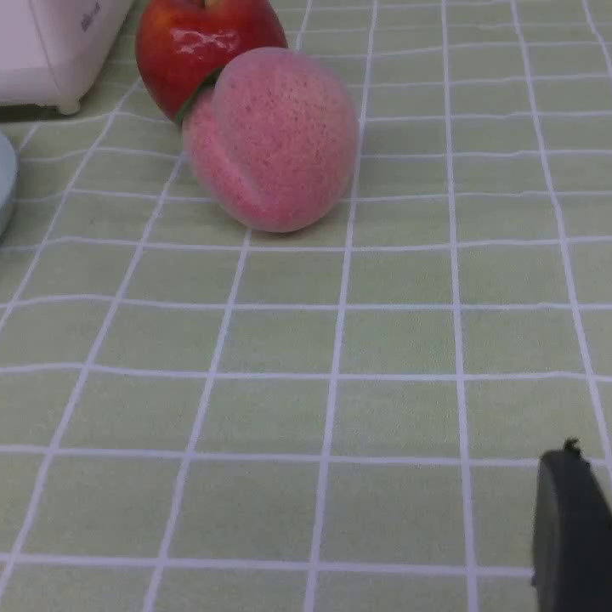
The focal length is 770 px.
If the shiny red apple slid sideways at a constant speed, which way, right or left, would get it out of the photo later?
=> right
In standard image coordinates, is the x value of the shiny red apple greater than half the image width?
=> no
